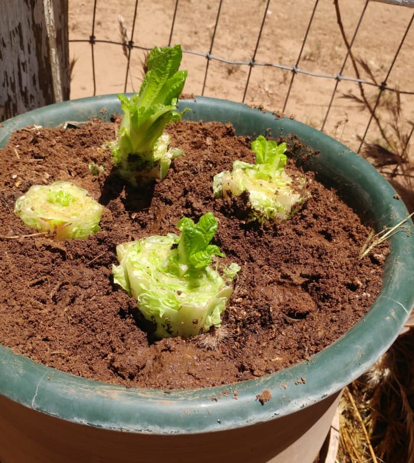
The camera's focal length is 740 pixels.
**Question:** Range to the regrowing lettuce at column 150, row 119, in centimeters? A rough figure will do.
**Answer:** 69 cm

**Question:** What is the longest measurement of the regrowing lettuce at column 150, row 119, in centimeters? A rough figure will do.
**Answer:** 14 cm

